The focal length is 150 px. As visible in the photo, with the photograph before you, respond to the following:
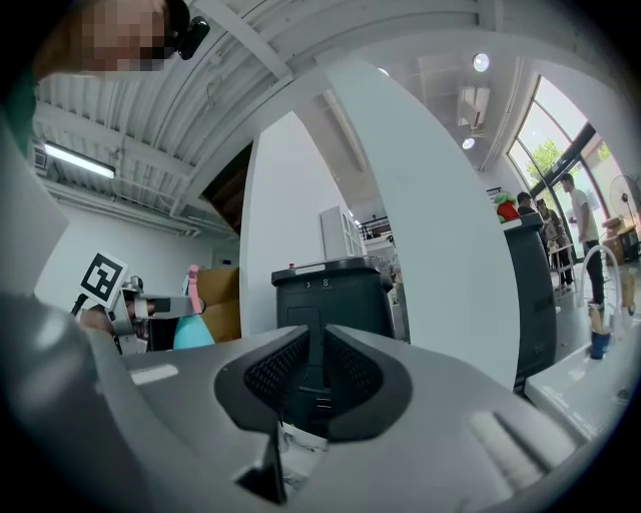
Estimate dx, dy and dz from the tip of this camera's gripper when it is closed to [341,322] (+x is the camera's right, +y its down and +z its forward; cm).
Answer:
(9.2, 22.0, 45.7)

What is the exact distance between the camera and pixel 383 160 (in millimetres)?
303

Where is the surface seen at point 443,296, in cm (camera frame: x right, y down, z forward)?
(21.1, 7.4, 21.1)

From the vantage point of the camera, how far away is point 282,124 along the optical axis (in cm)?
153.5

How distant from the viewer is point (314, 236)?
160.3cm

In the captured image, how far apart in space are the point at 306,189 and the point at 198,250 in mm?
2800

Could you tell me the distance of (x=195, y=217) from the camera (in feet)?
7.415

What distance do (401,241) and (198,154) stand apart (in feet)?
7.608

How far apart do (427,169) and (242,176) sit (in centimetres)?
209.0

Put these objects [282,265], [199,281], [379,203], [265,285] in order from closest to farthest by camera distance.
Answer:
[199,281]
[265,285]
[282,265]
[379,203]

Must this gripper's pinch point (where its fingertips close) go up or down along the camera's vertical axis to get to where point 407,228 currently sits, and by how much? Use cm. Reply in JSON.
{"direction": "up", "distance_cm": 9.8}

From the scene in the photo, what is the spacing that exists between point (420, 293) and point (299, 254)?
3.644ft

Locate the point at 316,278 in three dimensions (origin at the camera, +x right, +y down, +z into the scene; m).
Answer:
(-0.010, 0.108, 0.641)

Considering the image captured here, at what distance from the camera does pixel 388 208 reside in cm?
28.7

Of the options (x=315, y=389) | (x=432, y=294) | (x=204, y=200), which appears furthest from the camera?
(x=204, y=200)

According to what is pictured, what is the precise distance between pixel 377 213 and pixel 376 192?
0.860m

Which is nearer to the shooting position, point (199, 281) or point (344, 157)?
point (199, 281)

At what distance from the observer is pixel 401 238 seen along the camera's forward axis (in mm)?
269

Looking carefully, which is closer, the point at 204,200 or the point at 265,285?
the point at 265,285

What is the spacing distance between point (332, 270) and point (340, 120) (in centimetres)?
509.6

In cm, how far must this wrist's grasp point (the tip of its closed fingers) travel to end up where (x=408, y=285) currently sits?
22.7

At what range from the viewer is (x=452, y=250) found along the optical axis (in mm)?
213

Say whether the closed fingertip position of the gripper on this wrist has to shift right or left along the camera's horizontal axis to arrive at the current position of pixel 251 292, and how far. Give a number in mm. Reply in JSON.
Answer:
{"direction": "left", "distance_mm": 378}

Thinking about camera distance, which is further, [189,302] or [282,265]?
[282,265]

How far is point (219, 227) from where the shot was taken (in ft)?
8.755

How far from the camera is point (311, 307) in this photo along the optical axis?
2.029 ft

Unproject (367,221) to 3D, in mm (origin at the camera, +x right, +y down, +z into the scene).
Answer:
(1806, -1170, 5551)
